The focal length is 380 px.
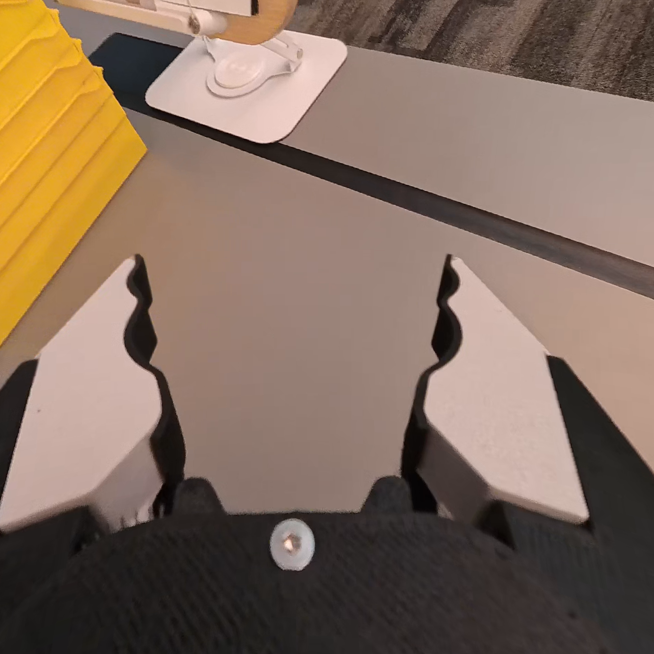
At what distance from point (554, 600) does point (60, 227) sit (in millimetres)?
440

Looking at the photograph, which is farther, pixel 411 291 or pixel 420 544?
pixel 411 291

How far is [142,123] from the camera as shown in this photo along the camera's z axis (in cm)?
42.7

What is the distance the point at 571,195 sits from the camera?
1.019 ft

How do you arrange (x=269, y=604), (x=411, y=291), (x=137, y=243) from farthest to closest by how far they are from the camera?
(x=137, y=243), (x=411, y=291), (x=269, y=604)

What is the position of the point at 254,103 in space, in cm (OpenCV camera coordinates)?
(-8.4, -25.8, 40.0)

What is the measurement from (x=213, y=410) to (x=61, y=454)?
0.25 m

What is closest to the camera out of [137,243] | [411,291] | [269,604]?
[269,604]

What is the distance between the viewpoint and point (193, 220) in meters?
0.37

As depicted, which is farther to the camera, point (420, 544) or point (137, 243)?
point (137, 243)

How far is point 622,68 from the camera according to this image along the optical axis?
1164mm

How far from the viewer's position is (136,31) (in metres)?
0.49

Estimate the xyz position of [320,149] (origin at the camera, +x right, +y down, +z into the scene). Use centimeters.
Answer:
(-0.8, -18.4, 36.8)

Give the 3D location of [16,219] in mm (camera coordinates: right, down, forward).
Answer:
(-277, -97, 308)

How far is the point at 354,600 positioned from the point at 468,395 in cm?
4.3

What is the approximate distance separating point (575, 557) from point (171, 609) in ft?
0.17

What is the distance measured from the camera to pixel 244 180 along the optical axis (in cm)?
37.2

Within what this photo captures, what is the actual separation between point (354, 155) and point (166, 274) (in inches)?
8.53

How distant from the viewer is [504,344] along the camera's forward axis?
92 millimetres

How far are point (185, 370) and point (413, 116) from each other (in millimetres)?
322

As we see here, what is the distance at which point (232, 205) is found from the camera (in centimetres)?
36.3

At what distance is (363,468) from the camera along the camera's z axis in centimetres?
27.6
